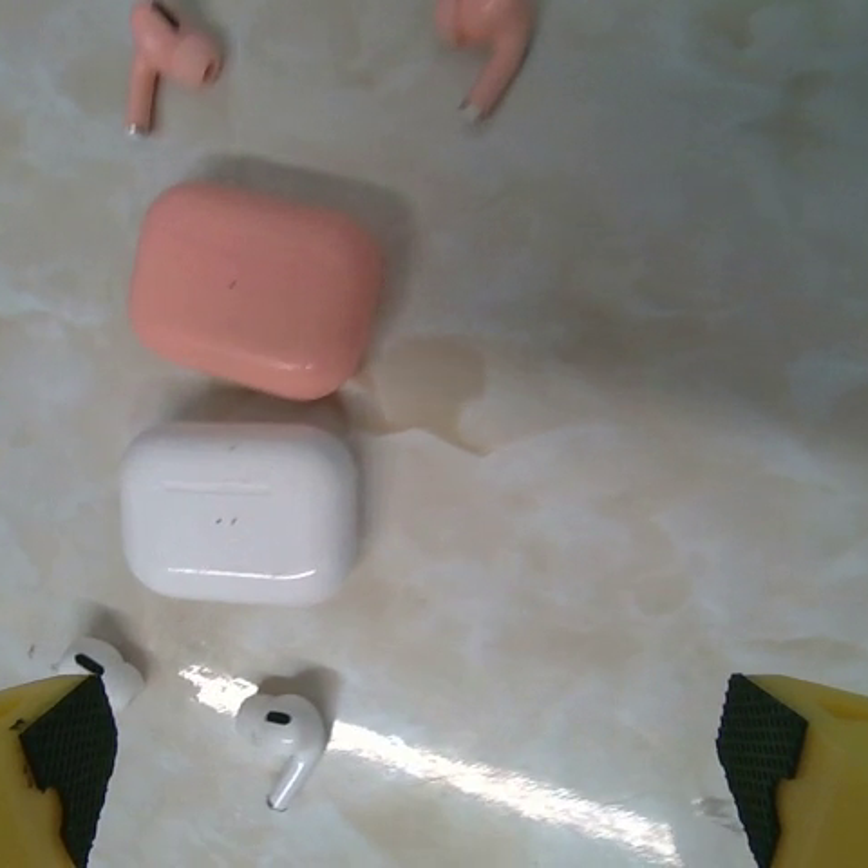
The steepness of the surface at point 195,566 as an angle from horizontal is 6 degrees.
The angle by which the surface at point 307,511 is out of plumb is 71 degrees.
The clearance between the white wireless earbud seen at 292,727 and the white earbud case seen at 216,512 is 0.03 meters.
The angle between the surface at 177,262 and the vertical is 85 degrees.
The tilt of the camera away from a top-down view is 9 degrees.
